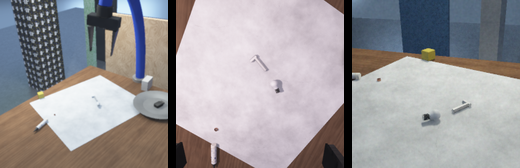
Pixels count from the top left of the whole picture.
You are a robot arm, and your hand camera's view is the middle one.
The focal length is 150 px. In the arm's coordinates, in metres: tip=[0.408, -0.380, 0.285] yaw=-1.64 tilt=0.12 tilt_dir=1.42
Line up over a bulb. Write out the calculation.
Bulb: at (275, 86)
Where the gripper would land: (279, 74)
Error right in the image: about -0.009 m
Error up in the image: about -0.026 m
Image right, in the arm's axes = (cos(yaw), sin(yaw)) = (cos(-1.64), sin(-1.64)) = (-0.069, -0.998)
Image up, in the arm's axes = (-sin(yaw), cos(yaw)) = (0.998, -0.069)
Move = error right * image right + error up * image up = -0.009 * (-0.069, -0.998) + (-0.026) * (0.998, -0.069) = (-0.025, 0.011) m
New position = tip + move = (0.408, -0.380) + (-0.025, 0.011) = (0.383, -0.369) m
Length of the move = sqrt((-0.025)^2 + 0.011^2) = 0.027 m
Lined up already (within 0.02 m)? 0.027 >= 0.02, so no
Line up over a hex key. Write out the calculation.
Hex key: at (258, 62)
Where the gripper would land: (279, 74)
Error right in the image: about -0.052 m
Error up in the image: about 0.030 m
Image right, in the arm's axes = (cos(yaw), sin(yaw)) = (cos(-1.64), sin(-1.64)) = (-0.069, -0.998)
Image up, in the arm's axes = (-sin(yaw), cos(yaw)) = (0.998, -0.069)
Move = error right * image right + error up * image up = -0.052 * (-0.069, -0.998) + 0.030 * (0.998, -0.069) = (0.034, 0.050) m
New position = tip + move = (0.408, -0.380) + (0.034, 0.050) = (0.442, -0.330) m
Length of the move = sqrt(0.034^2 + 0.050^2) = 0.060 m
Lined up already (within 0.02 m)? 0.060 >= 0.02, so no
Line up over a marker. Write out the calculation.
Marker: at (213, 154)
Where the gripper would land: (279, 74)
Error right in the image: about -0.197 m
Error up in the image: about -0.258 m
Image right, in the arm's axes = (cos(yaw), sin(yaw)) = (cos(-1.64), sin(-1.64)) = (-0.069, -0.998)
Image up, in the arm's axes = (-sin(yaw), cos(yaw)) = (0.998, -0.069)
Move = error right * image right + error up * image up = -0.197 * (-0.069, -0.998) + (-0.258) * (0.998, -0.069) = (-0.244, 0.214) m
New position = tip + move = (0.408, -0.380) + (-0.244, 0.214) = (0.164, -0.166) m
Length of the move = sqrt((-0.244)^2 + 0.214^2) = 0.325 m
Lined up already (within 0.02 m)? 0.325 >= 0.02, so no
